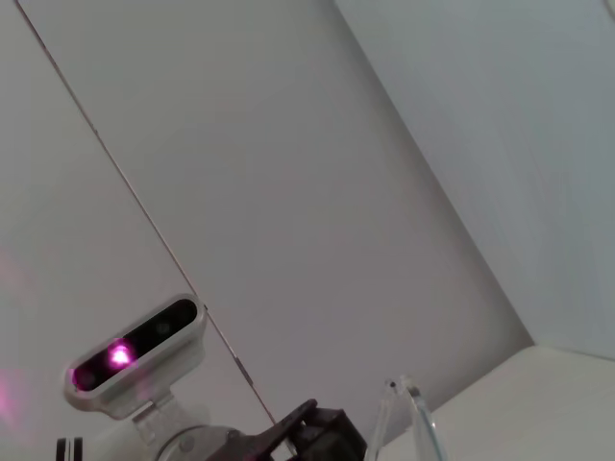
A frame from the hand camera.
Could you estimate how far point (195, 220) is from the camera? 28.1 inches
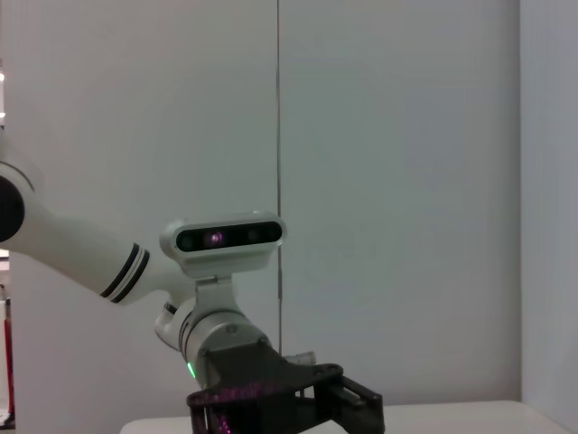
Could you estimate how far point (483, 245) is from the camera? 31.3 inches
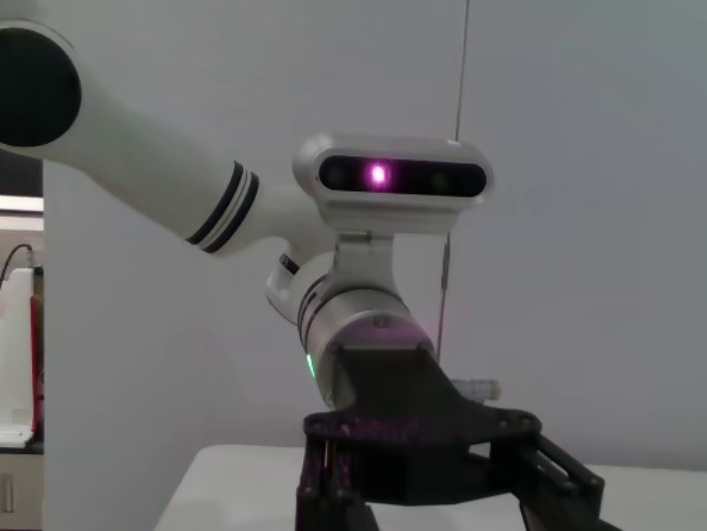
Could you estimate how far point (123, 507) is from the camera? 31.5 inches
